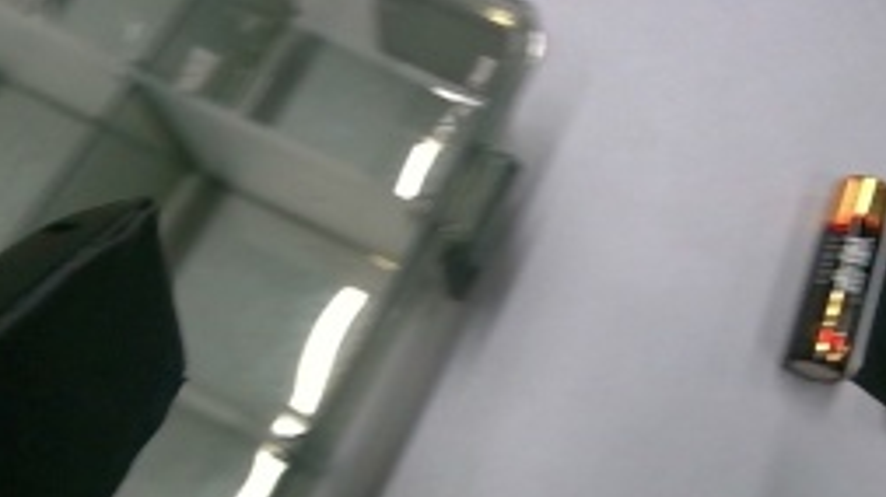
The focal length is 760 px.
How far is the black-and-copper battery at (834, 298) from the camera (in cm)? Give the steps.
Real size: about 5.0 cm
Endpoints: (813, 375), (868, 176)
Apparent size = sqrt((868 - 813)^2 + (375 - 176)^2) = 206 px
Depth = focal length * real size / apparent size = 760 * 5.0 / 206 = 18.4 cm
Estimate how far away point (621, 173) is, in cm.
19.1
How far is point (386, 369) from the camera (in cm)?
17.3
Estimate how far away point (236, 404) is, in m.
0.168
